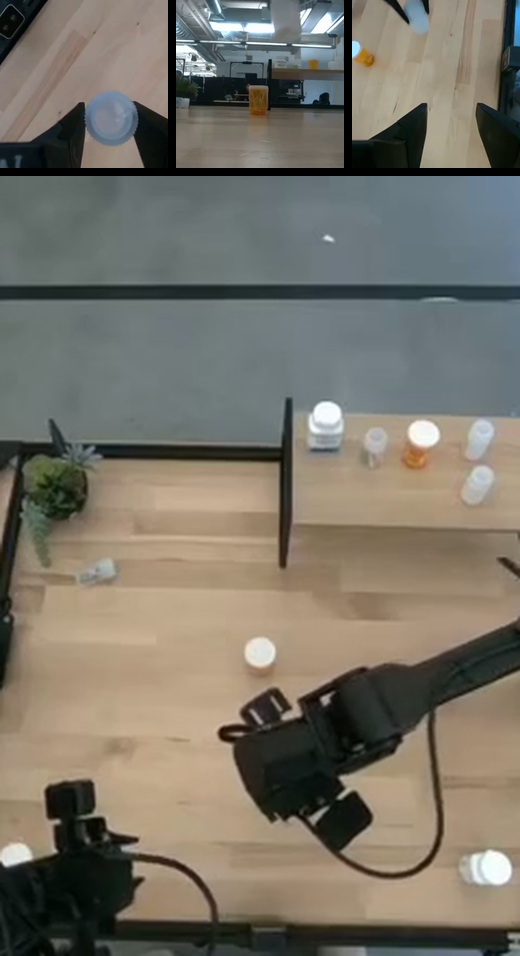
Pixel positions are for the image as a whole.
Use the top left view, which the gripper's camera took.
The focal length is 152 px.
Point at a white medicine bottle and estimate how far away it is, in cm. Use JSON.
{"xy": [110, 118], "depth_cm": 8.7}
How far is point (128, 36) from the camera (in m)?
0.26
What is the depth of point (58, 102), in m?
0.26
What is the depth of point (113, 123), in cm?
8.7
